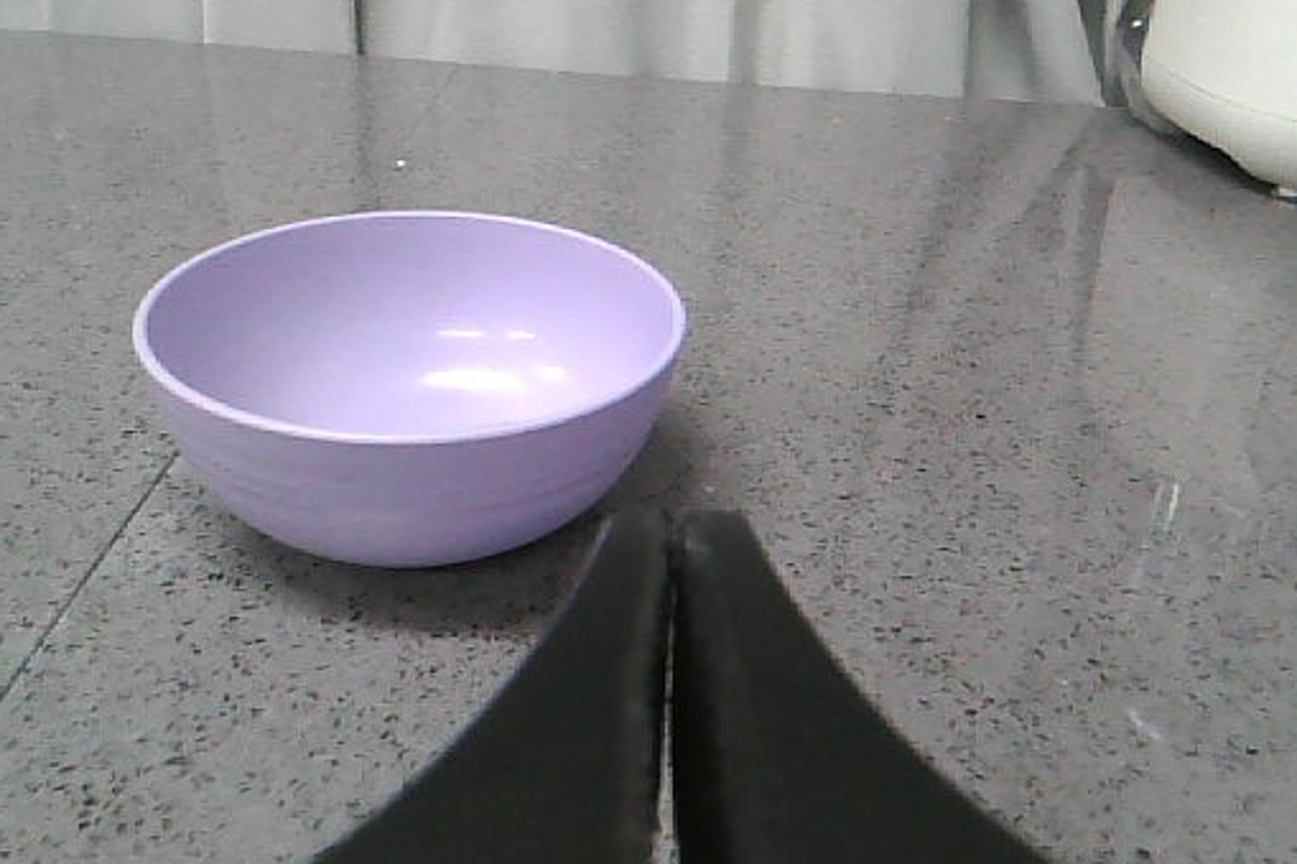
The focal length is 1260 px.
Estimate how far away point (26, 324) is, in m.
0.418
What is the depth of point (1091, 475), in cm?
37.6
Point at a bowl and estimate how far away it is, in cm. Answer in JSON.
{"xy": [393, 388], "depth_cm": 35.8}
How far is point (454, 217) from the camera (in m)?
0.372
